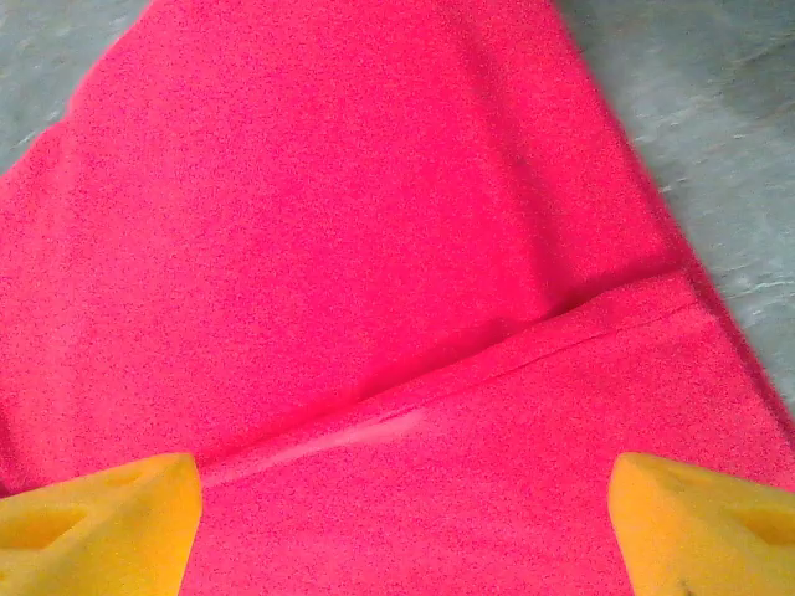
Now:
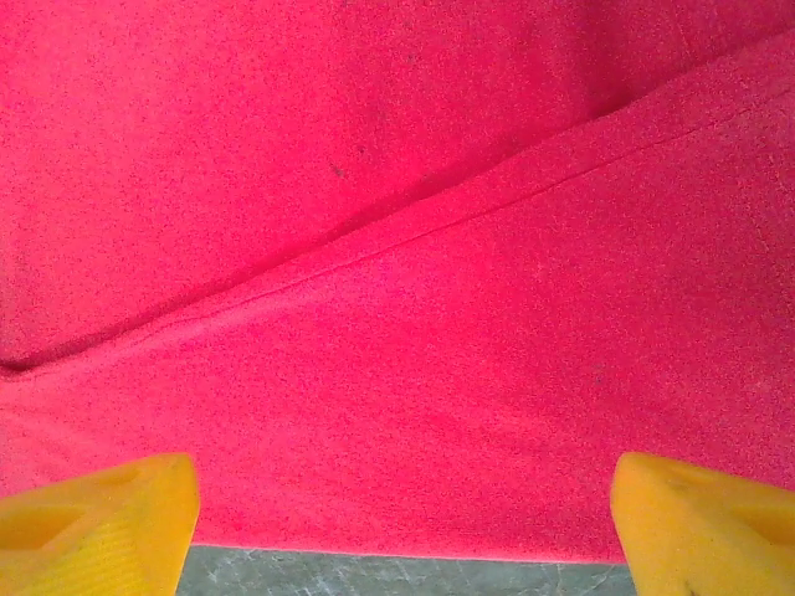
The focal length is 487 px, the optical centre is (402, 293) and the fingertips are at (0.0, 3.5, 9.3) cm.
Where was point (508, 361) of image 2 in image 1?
[513, 486]
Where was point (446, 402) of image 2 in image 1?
[464, 516]
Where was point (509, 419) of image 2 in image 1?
[518, 529]
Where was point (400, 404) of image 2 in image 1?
[426, 517]
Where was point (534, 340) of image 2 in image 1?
[530, 471]
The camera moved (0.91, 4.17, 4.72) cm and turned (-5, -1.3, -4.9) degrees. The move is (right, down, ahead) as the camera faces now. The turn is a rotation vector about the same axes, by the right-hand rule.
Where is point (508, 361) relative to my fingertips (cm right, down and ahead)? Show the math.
In image 1: (513, 486)
Lens distortion: small
Corrected for the turn = (513, 486) rotated by (5, 1.3, 4.9) degrees = (506, 448)
Shift in y = 448 - 361 = 87 px
Pixels from centre = 448 - 293 = 155 px
Depth = (focal length * move down - pixels from centre * move ahead) / shift = (487 * 4.17 - 155 * 4.72) / 87 = (2030.79 - 731.6) / 87 = 1299.19 / 87 = 14.9 cm
Right of the camera = (x - centre x) * depth / focal length = (508 - 402) * 14.9 / 487 = 3.2 cm
Down from the camera = (y - centre y) * depth / focal length = (361 - 293) * 14.9 / 487 = 2.1 cm
From the fingertips = (right, down, depth) - fingertips = (3.2, 2.1, 14.9) - (0.0, 3.5, 9.3) = (3.2, -1.4, 5.6) cm
Between the fingers? no
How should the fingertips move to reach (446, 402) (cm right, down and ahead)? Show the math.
In image 1: (464, 516)
Lens distortion: small
Corrected for the turn = (464, 516) rotated by (5, 1.3, 4.9) degrees = (456, 472)
Shift in y = 472 - 402 = 70 px
Pixels from centre = 472 - 293 = 179 px
Depth = (focal length * move down - pixels from centre * move ahead) / shift = (487 * 4.17 - 179 * 4.72) / 70 = (2030.79 - 844.88) / 70 = 1185.91 / 70 = 16.9 cm
Right of the camera = (x - centre x) * depth / focal length = (446 - 402) * 16.9 / 487 = 1.5 cm
Down from the camera = (y - centre y) * depth / focal length = (402 - 293) * 16.9 / 487 = 3.8 cm
From the fingertips = (right, down, depth) - fingertips = (1.5, 3.8, 16.9) - (0.0, 3.5, 9.3) = (1.5, 0.3, 7.6) cm
Between the fingers? no
